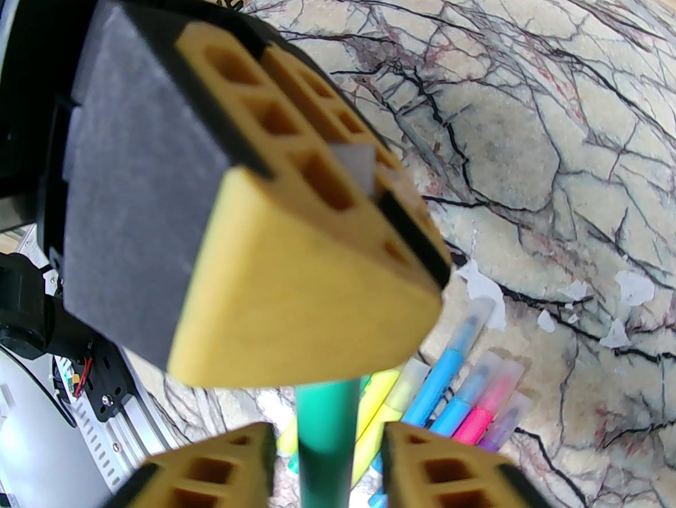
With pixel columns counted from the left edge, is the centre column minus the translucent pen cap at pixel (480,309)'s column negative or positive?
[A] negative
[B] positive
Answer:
[A]
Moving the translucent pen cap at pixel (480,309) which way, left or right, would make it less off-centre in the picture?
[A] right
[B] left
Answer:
[B]
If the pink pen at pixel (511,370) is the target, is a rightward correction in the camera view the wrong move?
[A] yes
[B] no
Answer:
[B]
